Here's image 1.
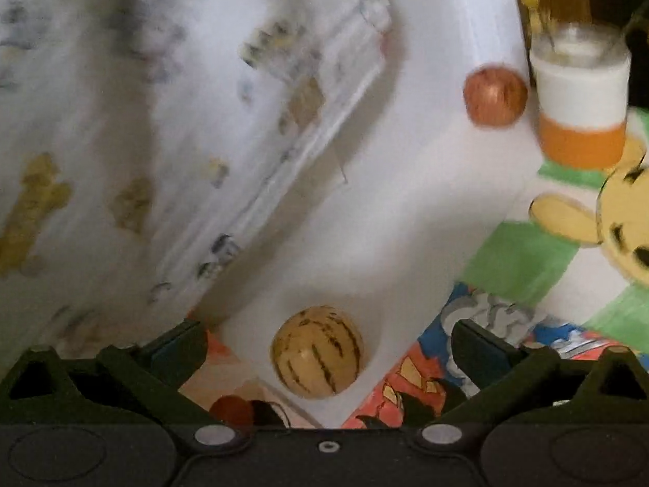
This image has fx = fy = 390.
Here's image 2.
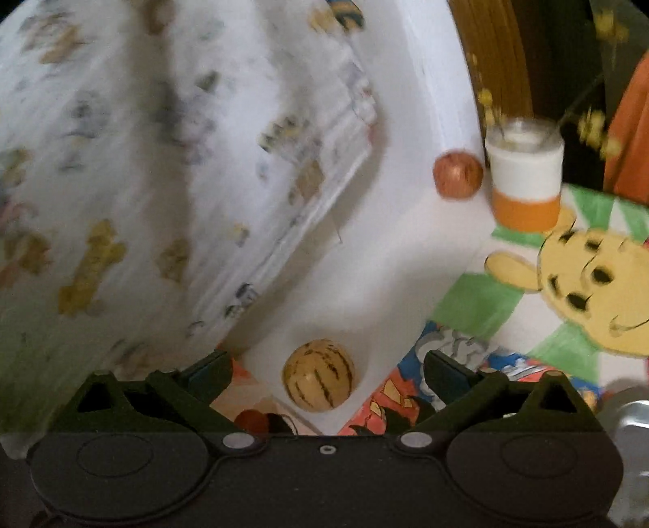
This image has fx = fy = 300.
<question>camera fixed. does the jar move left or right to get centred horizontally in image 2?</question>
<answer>Left.</answer>
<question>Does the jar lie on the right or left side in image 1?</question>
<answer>Right.</answer>
